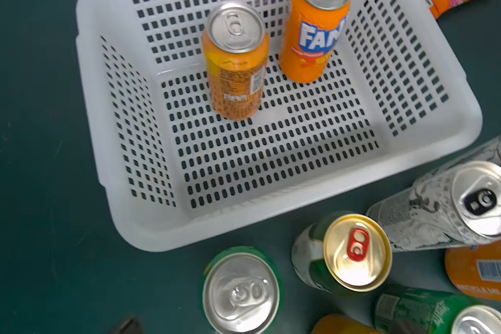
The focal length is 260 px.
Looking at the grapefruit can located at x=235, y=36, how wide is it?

around 5.7cm

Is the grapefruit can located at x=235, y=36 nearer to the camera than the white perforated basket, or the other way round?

the grapefruit can

